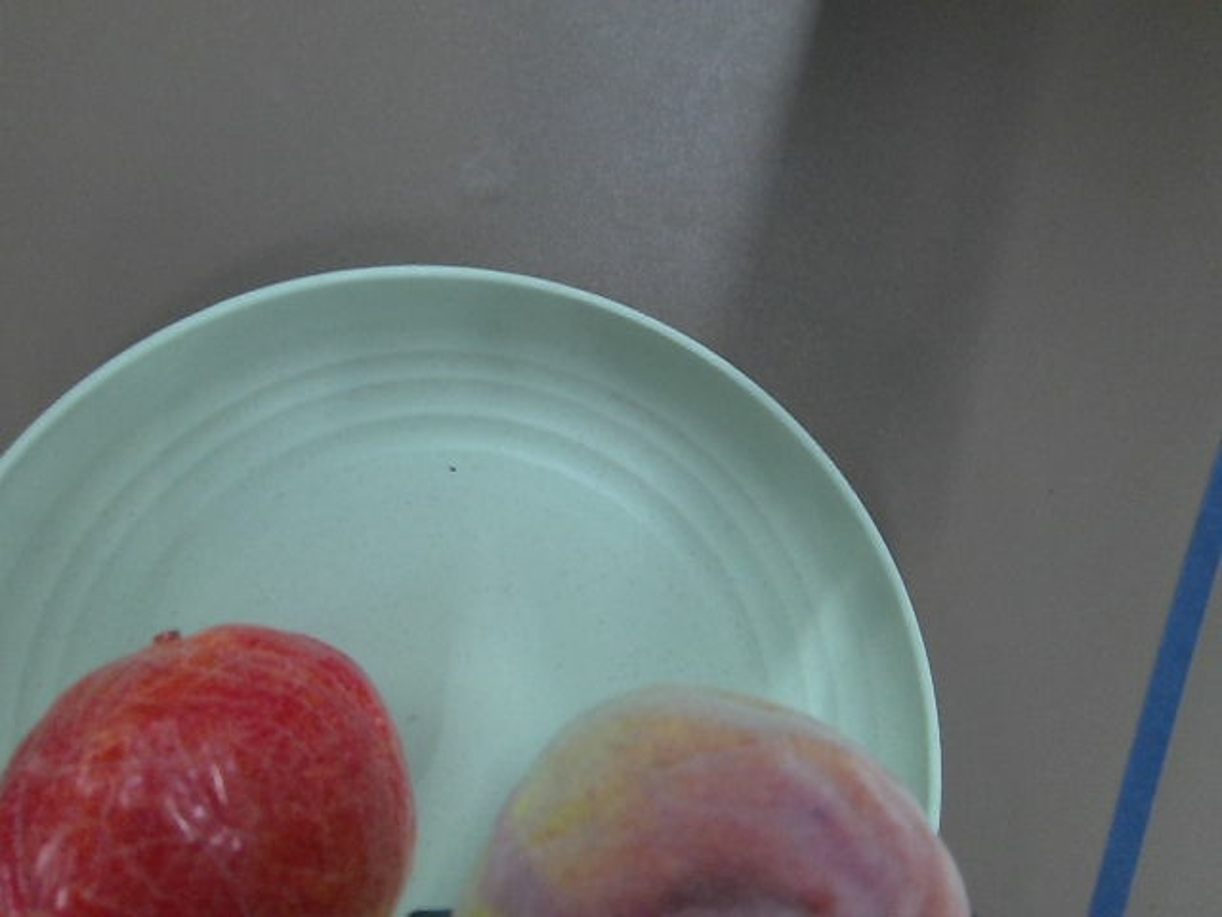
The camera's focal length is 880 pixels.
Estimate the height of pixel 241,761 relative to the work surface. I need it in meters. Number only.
0.069
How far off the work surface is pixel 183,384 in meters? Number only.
0.022
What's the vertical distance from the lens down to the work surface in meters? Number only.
0.227
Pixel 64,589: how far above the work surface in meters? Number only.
0.017
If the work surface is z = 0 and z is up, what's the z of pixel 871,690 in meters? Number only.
0.021
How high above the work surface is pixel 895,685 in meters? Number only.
0.025
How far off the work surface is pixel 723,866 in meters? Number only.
0.053
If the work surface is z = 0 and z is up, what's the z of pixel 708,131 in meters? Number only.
0.000
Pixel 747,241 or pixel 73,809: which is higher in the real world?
pixel 73,809
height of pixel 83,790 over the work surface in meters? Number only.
0.073
